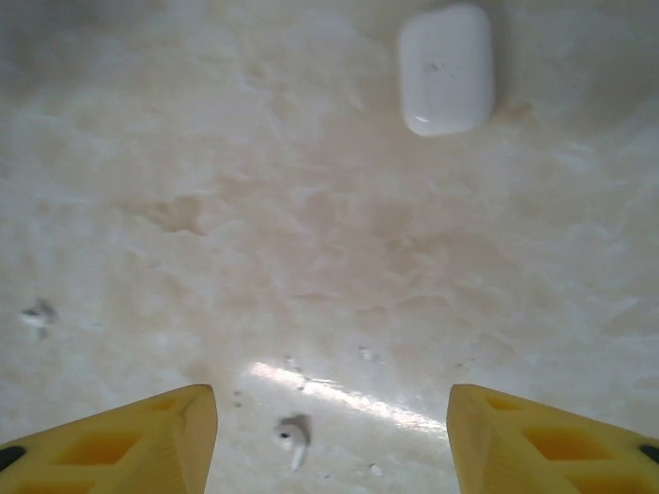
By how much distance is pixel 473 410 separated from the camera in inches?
3.04

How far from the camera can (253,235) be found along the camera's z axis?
262 mm

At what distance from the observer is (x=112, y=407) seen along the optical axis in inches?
12.94

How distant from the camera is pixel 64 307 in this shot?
340 mm

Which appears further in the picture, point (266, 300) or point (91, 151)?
point (91, 151)

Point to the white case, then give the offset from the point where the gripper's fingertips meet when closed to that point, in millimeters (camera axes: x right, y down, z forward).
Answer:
(446, 68), offset (54, -121, 96)

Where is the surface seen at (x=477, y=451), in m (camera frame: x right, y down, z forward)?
(0.028, 0.038, 0.076)

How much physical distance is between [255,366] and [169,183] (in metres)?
0.141

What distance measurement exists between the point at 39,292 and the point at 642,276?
43.2cm

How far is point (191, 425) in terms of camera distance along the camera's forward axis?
7.8 cm

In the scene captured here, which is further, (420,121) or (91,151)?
(91,151)

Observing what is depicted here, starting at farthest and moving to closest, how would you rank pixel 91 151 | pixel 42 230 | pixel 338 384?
pixel 42 230 > pixel 91 151 > pixel 338 384

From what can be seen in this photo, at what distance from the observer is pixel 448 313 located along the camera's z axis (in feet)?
0.722

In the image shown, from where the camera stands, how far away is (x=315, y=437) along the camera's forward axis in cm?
25.8

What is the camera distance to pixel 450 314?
22.0cm

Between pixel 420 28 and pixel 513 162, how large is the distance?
80 mm

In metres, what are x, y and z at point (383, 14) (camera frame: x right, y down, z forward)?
(0.029, -0.129, 0.218)

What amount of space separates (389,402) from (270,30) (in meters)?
0.235
